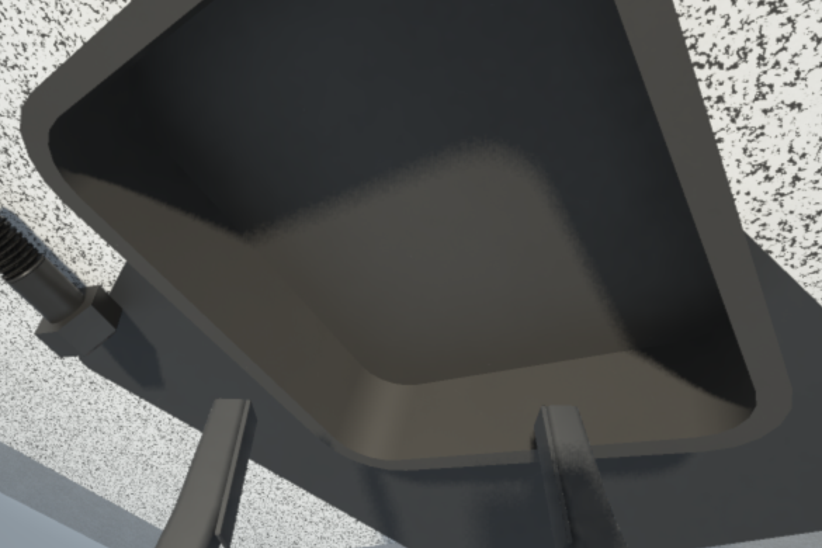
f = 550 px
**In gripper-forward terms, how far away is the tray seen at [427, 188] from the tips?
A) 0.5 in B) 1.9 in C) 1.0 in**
B)

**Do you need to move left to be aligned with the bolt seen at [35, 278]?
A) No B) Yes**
B)

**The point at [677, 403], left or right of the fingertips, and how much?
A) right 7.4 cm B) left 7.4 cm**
A)

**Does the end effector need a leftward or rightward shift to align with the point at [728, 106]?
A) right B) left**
A)

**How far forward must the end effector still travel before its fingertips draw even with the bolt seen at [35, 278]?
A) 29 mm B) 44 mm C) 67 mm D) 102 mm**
C)

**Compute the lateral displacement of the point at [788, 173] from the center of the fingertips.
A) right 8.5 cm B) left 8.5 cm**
A)

